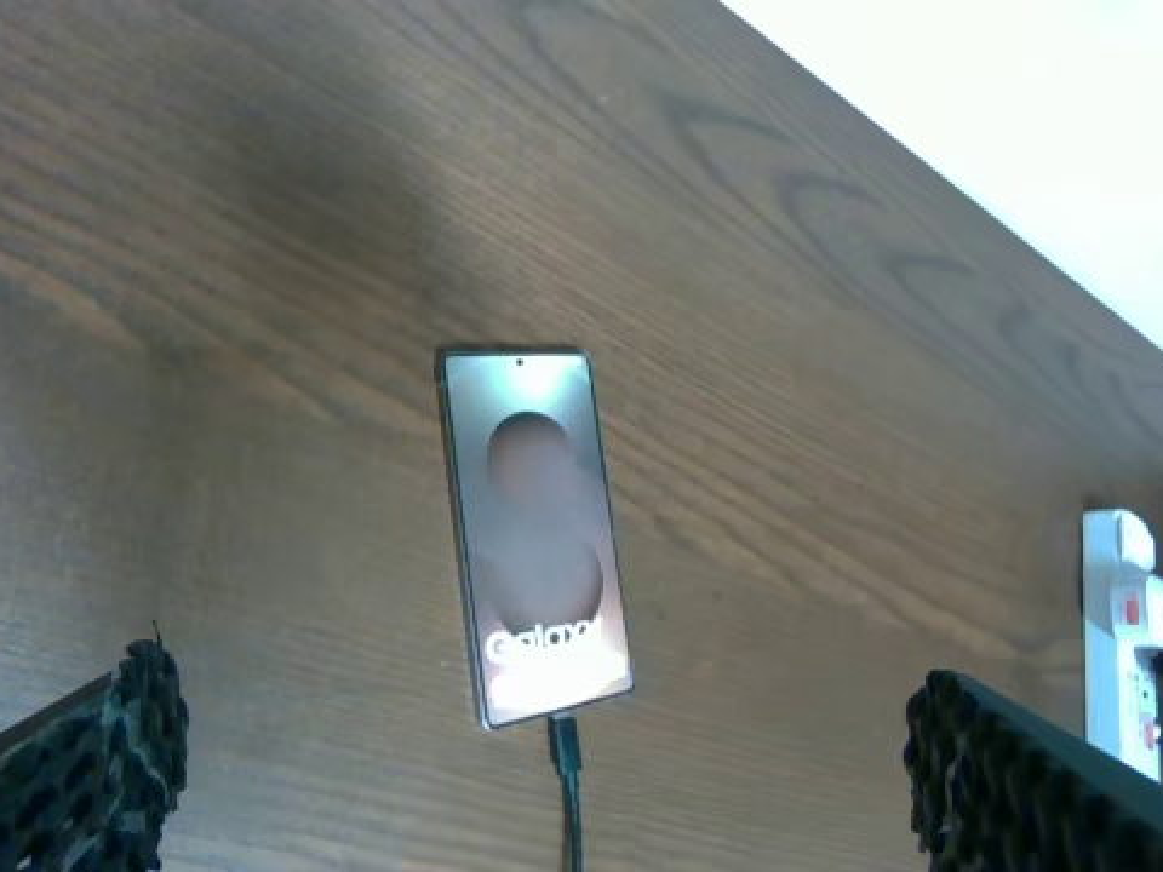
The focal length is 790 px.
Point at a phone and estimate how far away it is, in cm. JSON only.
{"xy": [517, 396], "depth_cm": 36.0}
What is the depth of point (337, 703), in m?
0.305
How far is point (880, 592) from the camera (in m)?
0.478
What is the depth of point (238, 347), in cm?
30.9
